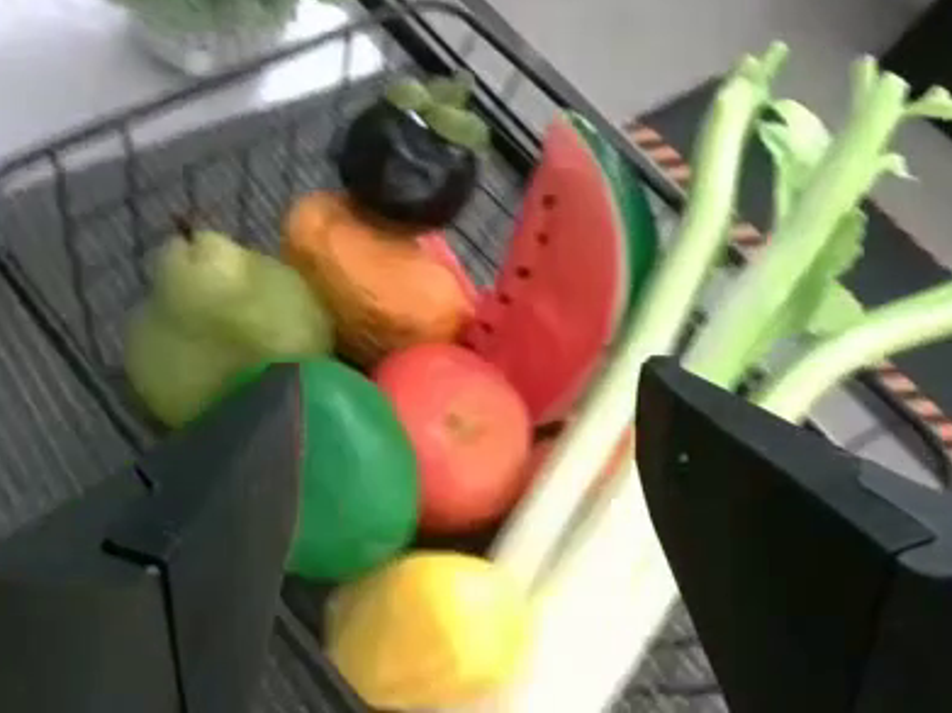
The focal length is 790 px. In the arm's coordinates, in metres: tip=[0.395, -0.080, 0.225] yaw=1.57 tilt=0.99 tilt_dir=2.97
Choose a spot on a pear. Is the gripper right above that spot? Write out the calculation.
Pear: pixel (230, 315)
Spot straight below the gripper: (290, 665)
Gap right in the image ≈ -0.039 m
Gap up in the image ≈ 0.102 m
Image right, in the arm's axes = (cos(yaw), sin(yaw)) = (cos(1.57), sin(1.57)) = (0.001, 1.000)
Image up, in the arm's axes = (-sin(yaw), cos(yaw)) = (-1.000, 0.001)
Move = gap right · image right + gap up · image up = -0.039 · (0.001, 1.000) + 0.102 · (-1.000, 0.001) = (-0.102, -0.039) m
New position = tip + move = (0.395, -0.080) + (-0.102, -0.039) = (0.293, -0.119) m
Distance to move = √((-0.102)² + (-0.039)²) = 0.109 m
Lined up (within 0.02 m)? 0.109 ≥ 0.02, so no
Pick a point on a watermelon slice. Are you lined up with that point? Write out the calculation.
Watermelon slice: pixel (553, 307)
Spot straight below the gripper: (290, 665)
Gap right in the image ≈ 0.082 m
Gap up in the image ≈ 0.116 m
Image right, in the arm's axes = (cos(yaw), sin(yaw)) = (cos(1.57), sin(1.57)) = (0.001, 1.000)
Image up, in the arm's axes = (-sin(yaw), cos(yaw)) = (-1.000, 0.001)
Move = gap right · image right + gap up · image up = 0.082 · (0.001, 1.000) + 0.116 · (-1.000, 0.001) = (-0.116, 0.082) m
New position = tip + move = (0.395, -0.080) + (-0.116, 0.082) = (0.279, 0.002) m
Distance to move = √((-0.116)² + 0.082²) = 0.142 m
Lined up (within 0.02 m)? 0.142 ≥ 0.02, so no
